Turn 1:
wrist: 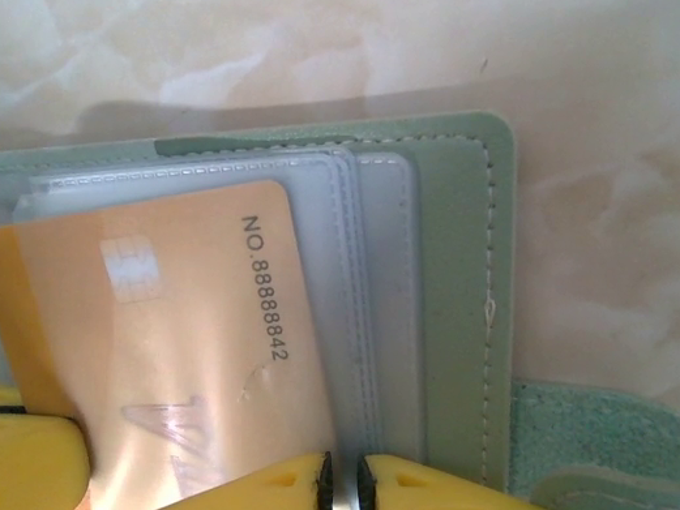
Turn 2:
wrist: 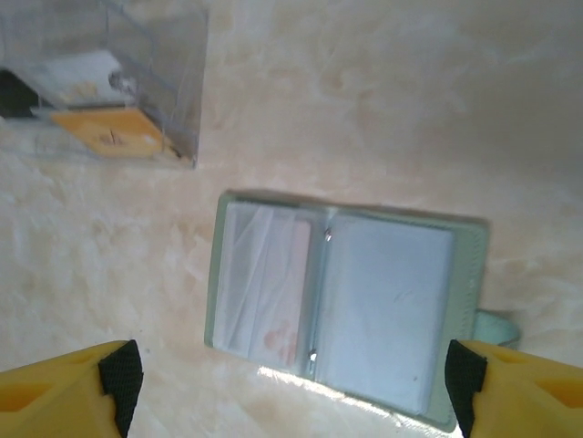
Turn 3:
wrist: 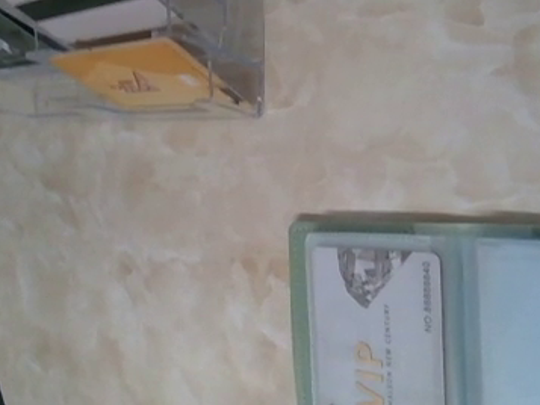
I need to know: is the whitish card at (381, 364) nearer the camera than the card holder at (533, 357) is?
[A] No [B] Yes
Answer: [A]
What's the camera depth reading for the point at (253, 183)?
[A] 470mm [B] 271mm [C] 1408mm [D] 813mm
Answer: [B]
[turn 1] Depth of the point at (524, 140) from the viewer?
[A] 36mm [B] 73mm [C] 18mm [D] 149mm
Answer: [B]
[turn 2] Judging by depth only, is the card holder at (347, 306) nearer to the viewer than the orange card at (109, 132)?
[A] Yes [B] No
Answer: [A]
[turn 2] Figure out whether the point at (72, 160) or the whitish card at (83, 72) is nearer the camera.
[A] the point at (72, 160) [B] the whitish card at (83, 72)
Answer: [B]
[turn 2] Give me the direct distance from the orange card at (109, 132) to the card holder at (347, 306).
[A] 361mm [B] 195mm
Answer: [B]
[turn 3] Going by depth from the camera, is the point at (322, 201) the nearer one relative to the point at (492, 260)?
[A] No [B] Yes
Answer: [A]
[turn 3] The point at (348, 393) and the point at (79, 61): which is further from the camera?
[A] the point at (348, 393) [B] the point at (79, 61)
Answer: [B]
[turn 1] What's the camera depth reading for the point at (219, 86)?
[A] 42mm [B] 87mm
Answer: [B]
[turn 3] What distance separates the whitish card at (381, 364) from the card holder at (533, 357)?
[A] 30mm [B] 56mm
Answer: [B]
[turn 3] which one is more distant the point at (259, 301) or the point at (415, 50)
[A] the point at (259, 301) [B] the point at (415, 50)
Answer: [A]
